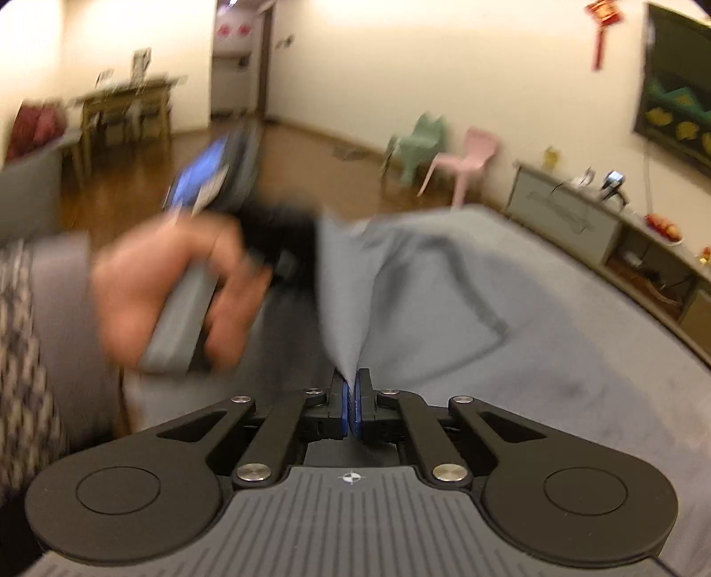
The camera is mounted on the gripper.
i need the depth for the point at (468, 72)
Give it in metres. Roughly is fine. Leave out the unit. 1.76
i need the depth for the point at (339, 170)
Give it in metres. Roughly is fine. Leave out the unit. 2.36
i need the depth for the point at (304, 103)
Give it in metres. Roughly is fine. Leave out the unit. 3.52
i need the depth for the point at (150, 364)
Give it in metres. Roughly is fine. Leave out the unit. 0.14
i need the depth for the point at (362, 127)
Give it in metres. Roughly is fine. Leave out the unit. 2.81
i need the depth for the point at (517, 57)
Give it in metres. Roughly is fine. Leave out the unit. 1.43
